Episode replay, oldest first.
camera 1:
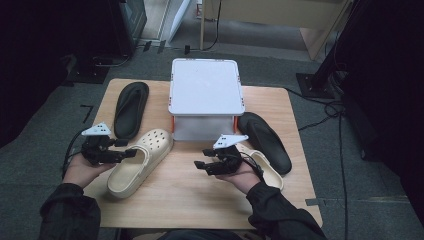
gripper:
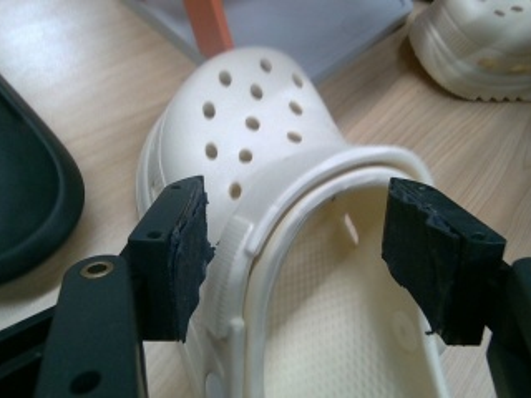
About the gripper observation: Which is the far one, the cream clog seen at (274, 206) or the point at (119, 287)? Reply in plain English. Between the cream clog seen at (274, 206) and the point at (119, 287), the greater distance from the camera belongs to the cream clog seen at (274, 206).
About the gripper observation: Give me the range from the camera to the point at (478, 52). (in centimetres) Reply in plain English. Looking through the camera, the point at (478, 52) is about 28.7 centimetres away.
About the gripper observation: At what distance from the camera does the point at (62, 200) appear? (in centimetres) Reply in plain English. The point at (62, 200) is at a depth of 17.1 centimetres.
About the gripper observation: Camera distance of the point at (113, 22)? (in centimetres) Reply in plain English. From the lens, the point at (113, 22) is about 27.6 centimetres away.
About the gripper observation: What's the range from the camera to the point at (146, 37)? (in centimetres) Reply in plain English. The distance from the camera to the point at (146, 37) is 27.5 centimetres.
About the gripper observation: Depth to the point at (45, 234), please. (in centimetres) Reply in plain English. The z-distance from the camera to the point at (45, 234) is 16.3 centimetres.
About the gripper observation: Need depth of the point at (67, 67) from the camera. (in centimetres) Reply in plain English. The depth at the point at (67, 67) is 24.3 centimetres.
